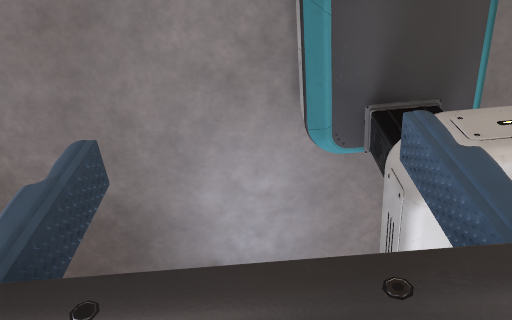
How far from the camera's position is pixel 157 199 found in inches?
59.42

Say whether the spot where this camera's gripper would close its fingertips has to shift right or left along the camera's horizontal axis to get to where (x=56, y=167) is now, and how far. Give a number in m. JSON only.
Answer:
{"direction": "left", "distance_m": 0.063}

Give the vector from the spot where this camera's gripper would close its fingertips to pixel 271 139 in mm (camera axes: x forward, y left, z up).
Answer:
(1238, -51, 61)

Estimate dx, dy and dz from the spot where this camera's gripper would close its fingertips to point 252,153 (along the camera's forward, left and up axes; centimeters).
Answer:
(126.2, 0.9, 1.7)

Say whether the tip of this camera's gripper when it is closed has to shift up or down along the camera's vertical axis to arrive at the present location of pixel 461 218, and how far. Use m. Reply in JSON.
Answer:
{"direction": "down", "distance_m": 0.019}

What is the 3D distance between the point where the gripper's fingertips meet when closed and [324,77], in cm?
89.8

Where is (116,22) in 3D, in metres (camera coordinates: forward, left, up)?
(1.215, 0.386, 0.381)

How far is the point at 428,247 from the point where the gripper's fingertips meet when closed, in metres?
0.268

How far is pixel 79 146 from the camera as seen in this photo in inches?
6.09

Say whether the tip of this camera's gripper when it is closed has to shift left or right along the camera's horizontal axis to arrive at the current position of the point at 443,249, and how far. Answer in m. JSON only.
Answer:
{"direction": "right", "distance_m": 0.035}

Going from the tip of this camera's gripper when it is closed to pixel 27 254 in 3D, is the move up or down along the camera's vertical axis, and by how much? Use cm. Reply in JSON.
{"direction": "down", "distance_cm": 2.8}

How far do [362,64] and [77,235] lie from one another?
950mm

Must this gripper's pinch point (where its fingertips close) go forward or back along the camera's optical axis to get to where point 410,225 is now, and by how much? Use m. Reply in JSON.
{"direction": "forward", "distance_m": 0.203}

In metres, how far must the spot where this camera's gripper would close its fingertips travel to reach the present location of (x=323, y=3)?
0.862

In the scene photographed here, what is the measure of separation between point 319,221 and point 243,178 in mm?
325

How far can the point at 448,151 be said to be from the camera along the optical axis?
12.8 centimetres

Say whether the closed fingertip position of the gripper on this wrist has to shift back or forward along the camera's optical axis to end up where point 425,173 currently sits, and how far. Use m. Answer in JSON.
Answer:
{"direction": "back", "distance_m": 0.025}

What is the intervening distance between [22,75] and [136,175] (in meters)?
0.450

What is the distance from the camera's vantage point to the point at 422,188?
0.464 feet

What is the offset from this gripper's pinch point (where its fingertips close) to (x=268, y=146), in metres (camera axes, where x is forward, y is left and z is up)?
(1.250, -0.042, 0.040)
